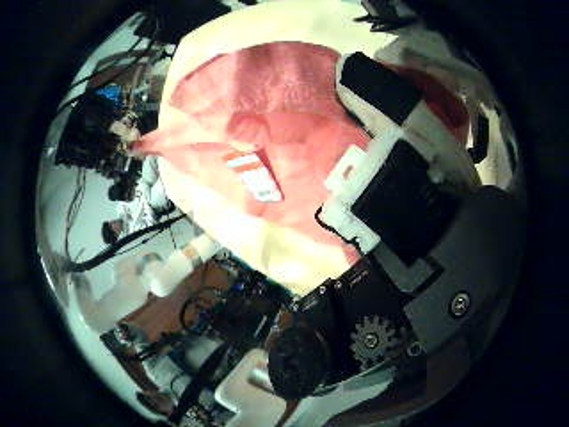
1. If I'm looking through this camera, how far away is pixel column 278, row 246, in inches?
13 in.
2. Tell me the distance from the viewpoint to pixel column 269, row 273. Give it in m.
0.39 m.
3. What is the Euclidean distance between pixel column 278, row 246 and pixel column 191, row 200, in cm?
36 cm.
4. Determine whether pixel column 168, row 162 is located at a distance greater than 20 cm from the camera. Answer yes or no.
Yes.
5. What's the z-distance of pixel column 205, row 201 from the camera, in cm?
39 cm.
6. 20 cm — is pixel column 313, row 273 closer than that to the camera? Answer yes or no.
No.
